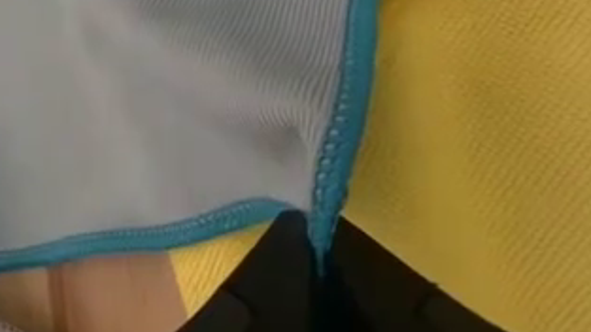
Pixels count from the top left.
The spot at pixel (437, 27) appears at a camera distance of 0.143 meters.
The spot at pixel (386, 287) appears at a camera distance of 0.076 meters.
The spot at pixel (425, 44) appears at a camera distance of 0.144 meters.
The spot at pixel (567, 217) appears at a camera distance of 0.135 meters.
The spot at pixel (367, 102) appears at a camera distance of 0.148 meters.
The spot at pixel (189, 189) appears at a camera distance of 0.170 meters.
